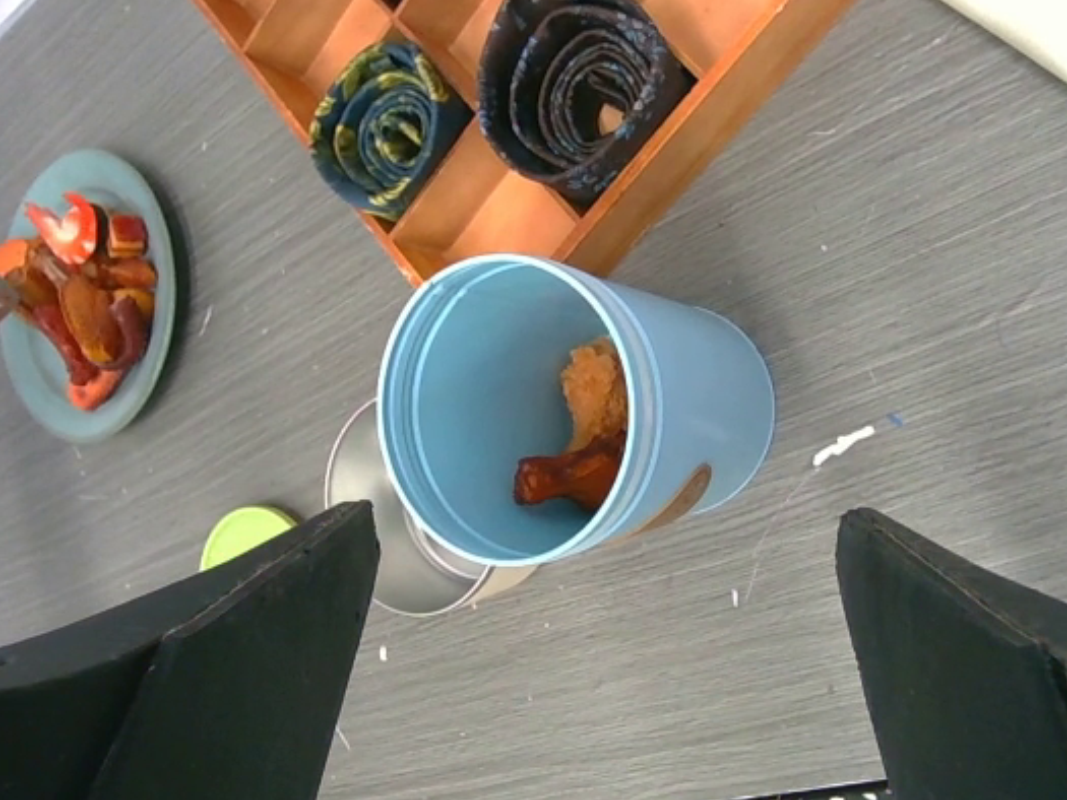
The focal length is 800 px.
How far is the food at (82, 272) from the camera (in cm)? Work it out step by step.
True span ≈ 13.0 cm
Opposite edges: (44, 208), (137, 363)
Span in the image = sqrt((137 - 44)^2 + (363 - 208)^2) = 181 px
Depth = focal length * true span / span in the image = 800 * 13.0 / 181 = 57.5 cm
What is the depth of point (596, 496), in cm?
34.5
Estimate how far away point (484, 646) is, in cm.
46.0
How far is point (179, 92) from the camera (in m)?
0.571
